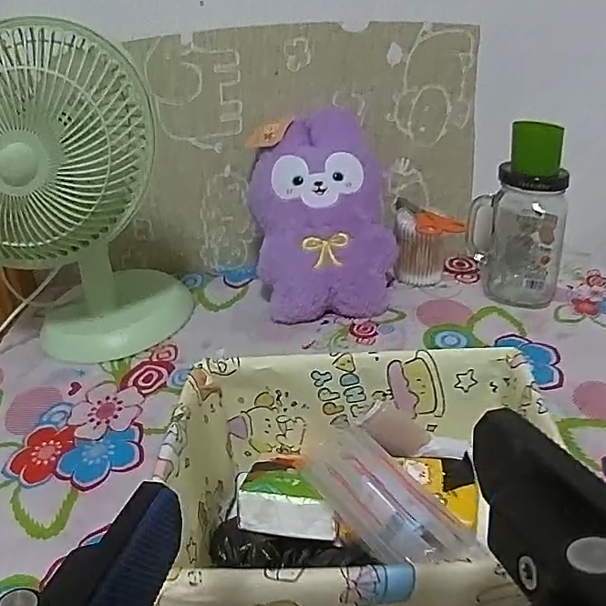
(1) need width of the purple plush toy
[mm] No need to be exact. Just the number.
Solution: 119
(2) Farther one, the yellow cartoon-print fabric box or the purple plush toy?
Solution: purple plush toy
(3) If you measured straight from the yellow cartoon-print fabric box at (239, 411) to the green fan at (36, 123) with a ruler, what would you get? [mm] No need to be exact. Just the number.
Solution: 261
